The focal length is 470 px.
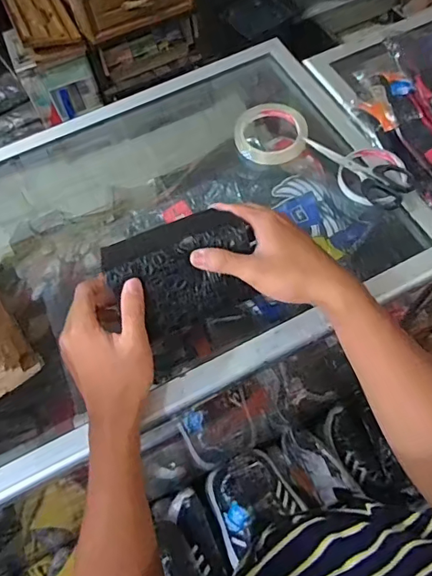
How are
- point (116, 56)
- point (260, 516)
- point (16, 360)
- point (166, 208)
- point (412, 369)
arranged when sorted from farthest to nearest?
point (116, 56)
point (260, 516)
point (166, 208)
point (16, 360)
point (412, 369)

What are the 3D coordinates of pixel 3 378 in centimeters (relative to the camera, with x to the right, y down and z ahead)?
(-21.0, 8.6, 46.7)

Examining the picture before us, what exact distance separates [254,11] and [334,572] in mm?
1844

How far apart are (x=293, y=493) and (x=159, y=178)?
0.842m

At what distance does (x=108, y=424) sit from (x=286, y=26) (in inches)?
69.63

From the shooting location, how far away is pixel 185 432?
3.934ft

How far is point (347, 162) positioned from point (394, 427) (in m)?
0.315

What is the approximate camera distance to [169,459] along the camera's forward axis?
116.2 centimetres

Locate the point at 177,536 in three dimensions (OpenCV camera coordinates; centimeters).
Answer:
(-8.6, 52.9, 107.2)

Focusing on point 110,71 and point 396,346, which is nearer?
point 396,346

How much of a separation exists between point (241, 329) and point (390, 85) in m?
0.389

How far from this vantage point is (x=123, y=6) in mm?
1465

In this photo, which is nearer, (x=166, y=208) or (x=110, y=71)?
(x=166, y=208)

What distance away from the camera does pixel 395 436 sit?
17.33 inches

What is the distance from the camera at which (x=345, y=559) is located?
406 millimetres

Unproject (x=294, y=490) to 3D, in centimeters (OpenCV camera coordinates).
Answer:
(19.0, 48.3, 119.5)

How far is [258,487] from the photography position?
1.152m

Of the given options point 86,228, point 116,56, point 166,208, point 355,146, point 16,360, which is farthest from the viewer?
point 116,56

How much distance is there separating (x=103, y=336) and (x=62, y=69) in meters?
1.459

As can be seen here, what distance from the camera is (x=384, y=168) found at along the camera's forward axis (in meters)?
0.572

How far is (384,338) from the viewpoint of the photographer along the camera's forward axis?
16.68 inches

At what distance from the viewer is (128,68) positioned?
1.746 metres
